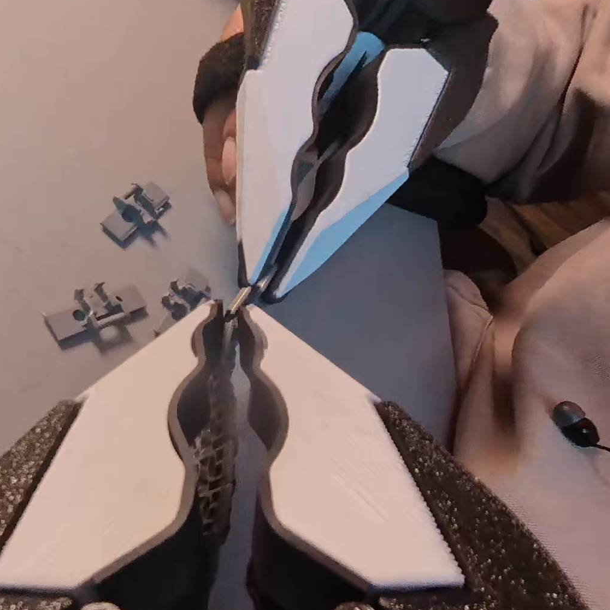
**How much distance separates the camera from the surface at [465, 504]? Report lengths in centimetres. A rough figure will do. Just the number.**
8

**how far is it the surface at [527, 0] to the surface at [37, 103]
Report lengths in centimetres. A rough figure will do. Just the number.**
30

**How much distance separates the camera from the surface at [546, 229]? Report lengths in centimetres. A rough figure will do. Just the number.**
169

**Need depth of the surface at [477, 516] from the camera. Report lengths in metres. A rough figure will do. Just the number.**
0.07

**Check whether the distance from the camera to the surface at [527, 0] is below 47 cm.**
yes

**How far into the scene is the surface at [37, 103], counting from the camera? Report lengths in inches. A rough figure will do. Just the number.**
8

